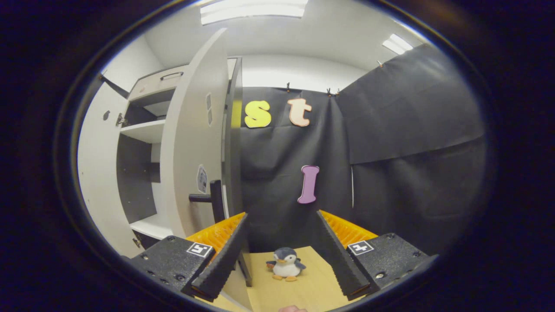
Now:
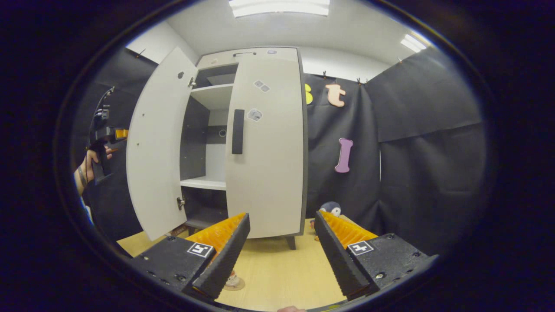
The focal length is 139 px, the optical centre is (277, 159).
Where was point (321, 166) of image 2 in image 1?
[281, 198]
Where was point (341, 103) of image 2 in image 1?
[306, 121]
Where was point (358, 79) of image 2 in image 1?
[328, 90]
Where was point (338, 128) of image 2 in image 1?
[302, 152]
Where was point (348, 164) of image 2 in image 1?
[314, 193]
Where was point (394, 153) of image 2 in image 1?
[368, 176]
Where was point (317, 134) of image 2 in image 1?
[276, 161]
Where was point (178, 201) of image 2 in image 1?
[135, 241]
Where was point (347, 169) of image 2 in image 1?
[312, 199]
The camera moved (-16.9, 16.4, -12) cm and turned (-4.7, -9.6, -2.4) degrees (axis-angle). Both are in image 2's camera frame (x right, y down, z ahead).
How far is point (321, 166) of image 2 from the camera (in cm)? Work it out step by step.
In image 1: (281, 198)
Lens distortion: too large to triangulate
Depth ≈ 100.8 cm
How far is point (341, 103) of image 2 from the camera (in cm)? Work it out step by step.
In image 1: (306, 121)
Lens distortion: too large to triangulate
Depth ≈ 99.8 cm
